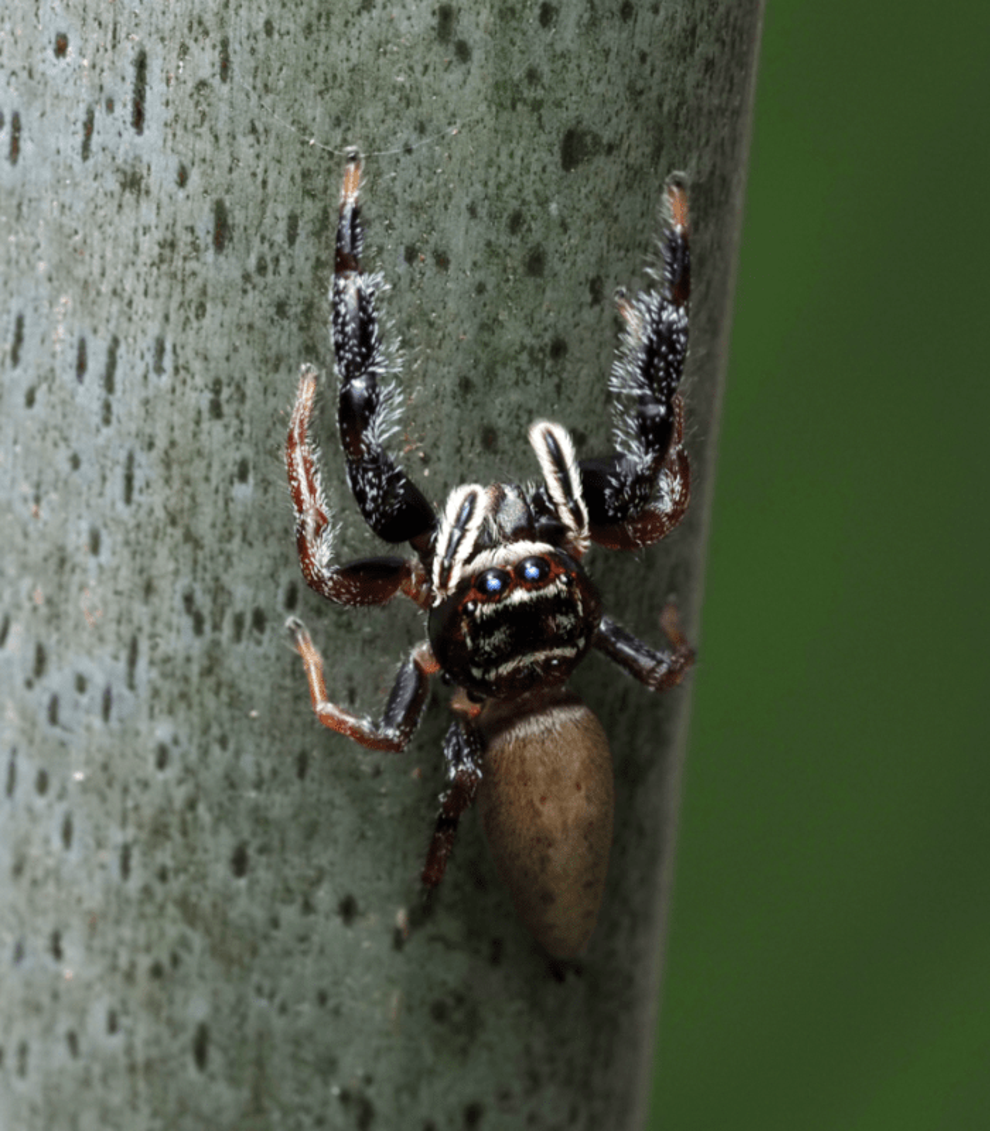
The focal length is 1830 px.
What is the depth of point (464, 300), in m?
0.028
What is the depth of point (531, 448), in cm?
3.0
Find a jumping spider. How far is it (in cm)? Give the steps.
Location: (507, 588)
Opposite edges: (354, 153), (557, 956)
Apparent span = sqrt((557 - 354)^2 + (956 - 153)^2) = 828 px
Real span ≈ 1.5 cm
Distance = focal length * real span / apparent span = 1830 * 1.5 / 828 = 3.3 cm
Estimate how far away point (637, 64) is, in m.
0.028
